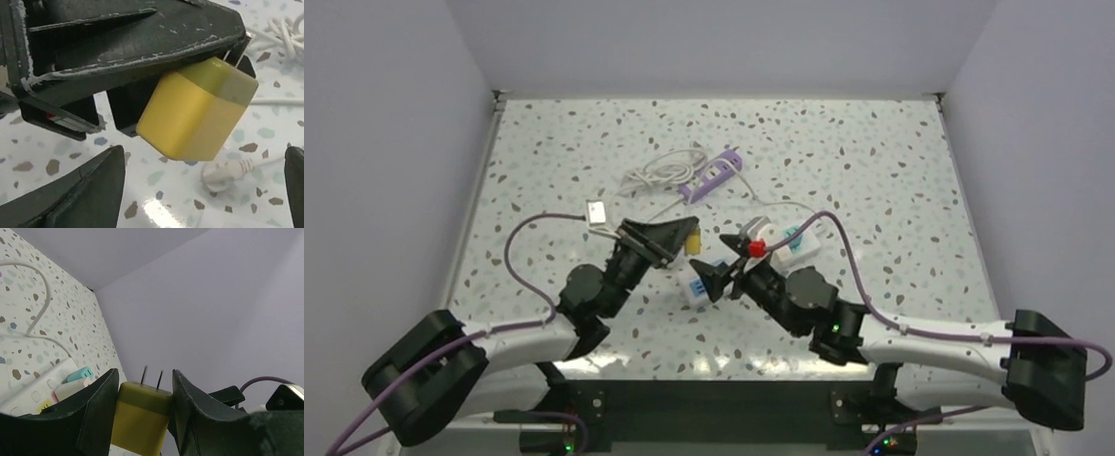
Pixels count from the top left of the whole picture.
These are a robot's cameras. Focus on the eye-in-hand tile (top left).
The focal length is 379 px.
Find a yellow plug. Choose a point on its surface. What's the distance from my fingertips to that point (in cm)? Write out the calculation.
Where the fingertips would meet: at (203, 156), depth ≈ 14.9 cm
Yellow plug: at (198, 110), depth ≈ 14.5 cm
Forward = object depth − fingertip depth = 14.5 − 14.9 = -0.4 cm
Right of the fingertips ≈ -0.2 cm
Down from the fingertips ≈ -1.8 cm
Distance = √(forward² + right² + down²) = √((-0.4)² + (-0.2)² + (-1.8)²) = 1.9 cm
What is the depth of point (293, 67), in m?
0.485
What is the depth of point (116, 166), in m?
0.136
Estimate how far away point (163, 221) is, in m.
0.363
